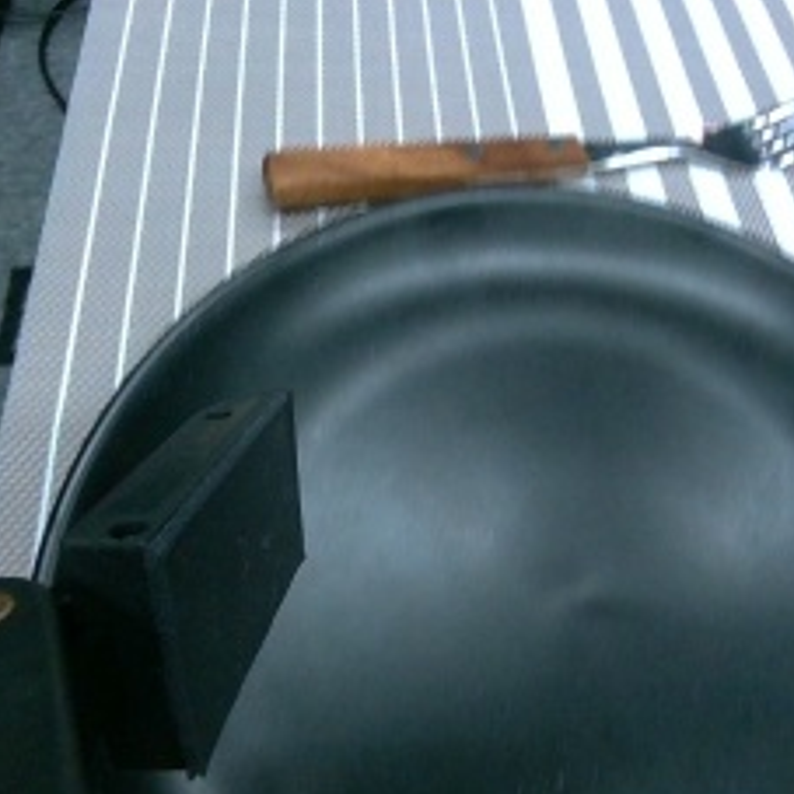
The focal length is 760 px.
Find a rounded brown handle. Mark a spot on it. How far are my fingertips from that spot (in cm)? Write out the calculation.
Where the fingertips would meet: at (564, 467), depth ≈ 11.4 cm
Rounded brown handle: at (372, 173), depth ≈ 21.9 cm
Ahead = object depth - fingertip depth = 21.9 - 11.4 = 10.5 cm
Right of the fingertips ≈ -4.6 cm
Down from the fingertips ≈ -7.8 cm
Straight-line distance = sqrt(ahead^2 + right^2 + down^2) = sqrt(10.5^2 + (-4.6)^2 + (-7.8)^2) = 13.9 cm
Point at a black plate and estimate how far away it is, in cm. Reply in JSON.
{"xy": [578, 652], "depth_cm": 16.5}
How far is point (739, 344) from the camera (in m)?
0.205
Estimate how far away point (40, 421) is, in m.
0.186
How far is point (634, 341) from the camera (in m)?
0.204
